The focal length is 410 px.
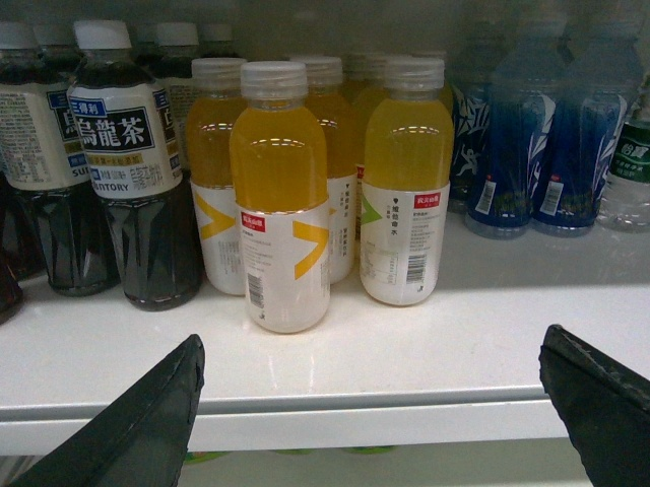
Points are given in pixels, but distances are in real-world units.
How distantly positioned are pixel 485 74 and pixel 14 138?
0.431m

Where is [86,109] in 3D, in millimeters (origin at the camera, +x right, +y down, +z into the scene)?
(-153, -89, 251)

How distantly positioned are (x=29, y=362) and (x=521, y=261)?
42.9cm

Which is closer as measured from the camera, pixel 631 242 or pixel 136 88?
pixel 136 88

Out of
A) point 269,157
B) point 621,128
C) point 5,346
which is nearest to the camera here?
point 269,157

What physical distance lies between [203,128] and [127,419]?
244 mm

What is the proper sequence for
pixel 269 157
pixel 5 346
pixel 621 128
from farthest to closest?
pixel 621 128
pixel 5 346
pixel 269 157

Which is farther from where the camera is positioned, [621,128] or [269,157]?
[621,128]

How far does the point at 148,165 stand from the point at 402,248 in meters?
0.191

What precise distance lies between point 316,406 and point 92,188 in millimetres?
239

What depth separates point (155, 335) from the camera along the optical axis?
1.014ft

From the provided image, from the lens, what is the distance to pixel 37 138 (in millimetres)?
281

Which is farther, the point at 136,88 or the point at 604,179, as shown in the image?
the point at 604,179

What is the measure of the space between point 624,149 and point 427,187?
11.03 inches

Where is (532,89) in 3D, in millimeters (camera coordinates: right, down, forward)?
(193, -157, 389)

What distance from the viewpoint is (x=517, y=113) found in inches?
15.40

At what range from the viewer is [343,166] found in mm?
309

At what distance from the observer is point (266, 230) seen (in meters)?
0.263

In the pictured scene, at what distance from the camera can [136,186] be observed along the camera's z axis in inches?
10.95

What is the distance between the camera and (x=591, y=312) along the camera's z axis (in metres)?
0.334

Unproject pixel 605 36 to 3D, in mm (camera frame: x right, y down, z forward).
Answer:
(255, -202, 377)

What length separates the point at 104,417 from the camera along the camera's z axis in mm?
70

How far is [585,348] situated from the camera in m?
0.085
